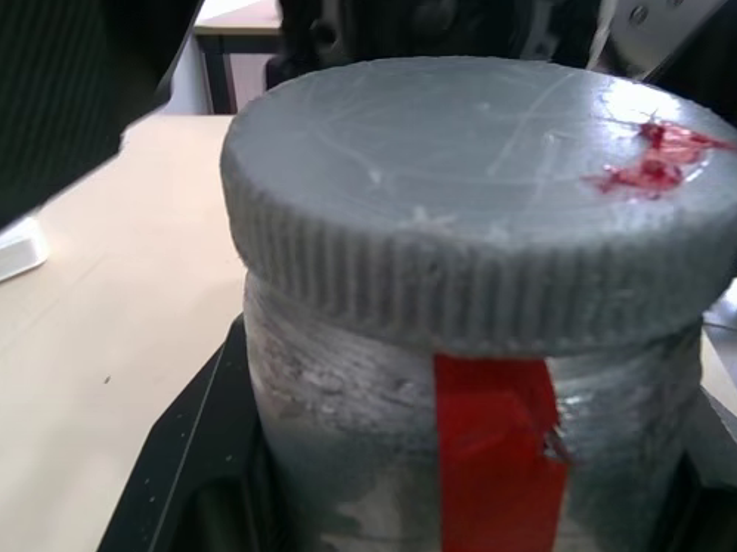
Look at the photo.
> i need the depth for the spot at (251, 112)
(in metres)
approximately 0.064 metres
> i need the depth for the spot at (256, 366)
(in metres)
approximately 0.062 metres
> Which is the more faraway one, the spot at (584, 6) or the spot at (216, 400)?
the spot at (584, 6)
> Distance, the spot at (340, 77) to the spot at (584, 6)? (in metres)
approximately 0.045 metres
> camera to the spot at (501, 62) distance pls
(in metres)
approximately 0.073 metres
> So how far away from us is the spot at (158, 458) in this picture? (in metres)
approximately 0.062 metres
